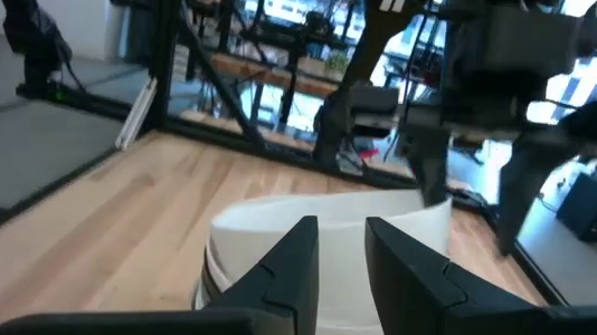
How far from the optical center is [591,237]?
9.771 ft

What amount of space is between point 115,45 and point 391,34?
4.066 m

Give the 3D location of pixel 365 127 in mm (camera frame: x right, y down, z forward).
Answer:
(44, -26, 238)

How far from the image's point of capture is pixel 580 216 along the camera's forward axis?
3.061 m

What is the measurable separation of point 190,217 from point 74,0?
4.072 m

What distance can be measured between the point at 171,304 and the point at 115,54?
4.205m

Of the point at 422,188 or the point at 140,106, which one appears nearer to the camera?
the point at 422,188

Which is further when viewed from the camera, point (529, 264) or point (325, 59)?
point (325, 59)

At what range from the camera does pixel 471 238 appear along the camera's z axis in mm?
671

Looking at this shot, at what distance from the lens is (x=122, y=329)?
0.114 ft

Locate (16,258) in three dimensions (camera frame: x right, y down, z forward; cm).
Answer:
(-28.8, 9.3, 38.1)

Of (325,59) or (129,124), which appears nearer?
(129,124)

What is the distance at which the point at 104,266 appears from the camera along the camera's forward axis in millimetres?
401

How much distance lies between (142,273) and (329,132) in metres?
0.458

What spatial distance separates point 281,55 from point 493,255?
1.558 meters

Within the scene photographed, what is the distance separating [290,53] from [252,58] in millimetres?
214

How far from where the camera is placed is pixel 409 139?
236 millimetres

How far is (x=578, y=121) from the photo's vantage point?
0.218 metres

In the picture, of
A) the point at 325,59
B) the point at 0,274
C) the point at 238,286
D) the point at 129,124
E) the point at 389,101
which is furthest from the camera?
the point at 325,59

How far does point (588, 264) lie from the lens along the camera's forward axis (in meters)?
2.625

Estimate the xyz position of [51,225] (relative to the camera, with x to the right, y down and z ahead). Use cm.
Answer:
(-29.1, 6.8, 44.0)

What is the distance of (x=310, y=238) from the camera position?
0.288 feet

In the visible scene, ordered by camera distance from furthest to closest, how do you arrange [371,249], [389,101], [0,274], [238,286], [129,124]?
[129,124] > [0,274] > [389,101] > [371,249] > [238,286]
